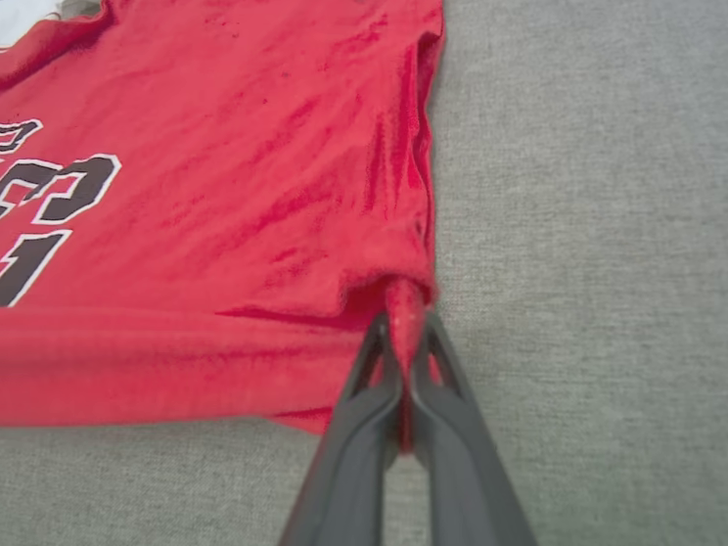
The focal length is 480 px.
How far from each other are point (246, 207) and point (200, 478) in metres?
0.10

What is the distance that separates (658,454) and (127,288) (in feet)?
0.61

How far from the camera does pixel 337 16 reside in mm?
249

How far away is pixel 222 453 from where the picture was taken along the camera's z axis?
0.16 metres

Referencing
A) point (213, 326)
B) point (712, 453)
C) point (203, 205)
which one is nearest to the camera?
point (712, 453)

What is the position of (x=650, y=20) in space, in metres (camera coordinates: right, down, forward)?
(0.123, -0.110, 0.199)

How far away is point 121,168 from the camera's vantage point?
22.5 centimetres

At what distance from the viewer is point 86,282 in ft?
0.62

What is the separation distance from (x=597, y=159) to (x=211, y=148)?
158 mm

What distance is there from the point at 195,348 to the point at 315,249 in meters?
0.05

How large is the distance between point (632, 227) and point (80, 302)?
0.20 meters

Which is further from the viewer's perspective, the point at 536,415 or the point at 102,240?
the point at 102,240

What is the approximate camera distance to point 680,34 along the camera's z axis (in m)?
0.19

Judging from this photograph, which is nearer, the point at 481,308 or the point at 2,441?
the point at 481,308

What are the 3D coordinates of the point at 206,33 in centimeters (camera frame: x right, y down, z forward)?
(-8.7, -13.3, 27.6)

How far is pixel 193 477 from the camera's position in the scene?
0.15 metres

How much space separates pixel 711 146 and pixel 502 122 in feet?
0.24

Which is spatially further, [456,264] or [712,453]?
[456,264]

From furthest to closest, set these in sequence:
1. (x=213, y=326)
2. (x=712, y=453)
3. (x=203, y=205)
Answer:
(x=203, y=205) → (x=213, y=326) → (x=712, y=453)

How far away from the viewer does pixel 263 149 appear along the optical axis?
8.10 inches

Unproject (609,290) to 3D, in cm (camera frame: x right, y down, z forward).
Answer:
(7.7, 0.5, 14.4)

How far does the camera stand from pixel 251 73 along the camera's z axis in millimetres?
239

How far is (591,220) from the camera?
15.6 cm
